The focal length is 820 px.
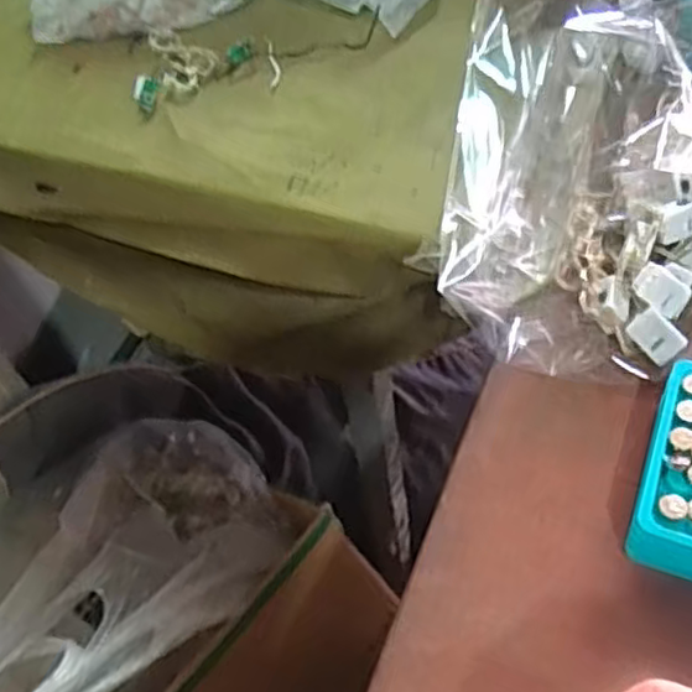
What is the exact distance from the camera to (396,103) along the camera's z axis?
521 mm

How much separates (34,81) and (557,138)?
0.376m

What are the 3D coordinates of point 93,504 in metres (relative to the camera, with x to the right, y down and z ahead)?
(-0.204, 0.128, 0.685)

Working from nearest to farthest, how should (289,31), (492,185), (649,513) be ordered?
(649,513) < (492,185) < (289,31)

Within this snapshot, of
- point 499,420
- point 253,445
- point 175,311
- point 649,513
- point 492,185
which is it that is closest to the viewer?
point 649,513

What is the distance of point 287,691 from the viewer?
0.616 meters

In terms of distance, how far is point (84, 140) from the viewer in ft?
1.783

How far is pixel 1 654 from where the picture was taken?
50.4 centimetres

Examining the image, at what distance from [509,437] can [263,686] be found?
1.038ft

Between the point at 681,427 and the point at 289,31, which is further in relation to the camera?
the point at 289,31

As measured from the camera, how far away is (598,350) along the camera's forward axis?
0.435 meters

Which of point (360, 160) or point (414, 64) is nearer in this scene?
point (360, 160)

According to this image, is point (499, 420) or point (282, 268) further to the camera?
point (282, 268)

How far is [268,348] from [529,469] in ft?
0.890

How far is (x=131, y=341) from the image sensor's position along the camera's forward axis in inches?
54.32

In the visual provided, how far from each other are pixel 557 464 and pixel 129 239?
1.004ft

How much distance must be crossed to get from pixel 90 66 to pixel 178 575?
0.366 m

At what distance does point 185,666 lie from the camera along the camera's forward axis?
1.919 feet

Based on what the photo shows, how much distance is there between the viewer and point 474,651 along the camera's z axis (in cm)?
34.9

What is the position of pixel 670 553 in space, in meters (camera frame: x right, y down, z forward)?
(0.136, 0.087, 0.340)

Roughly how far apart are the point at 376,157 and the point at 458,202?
7.7cm

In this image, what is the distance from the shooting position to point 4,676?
490 millimetres

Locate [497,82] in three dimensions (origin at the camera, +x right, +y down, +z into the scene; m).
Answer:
(0.097, -0.169, 0.515)
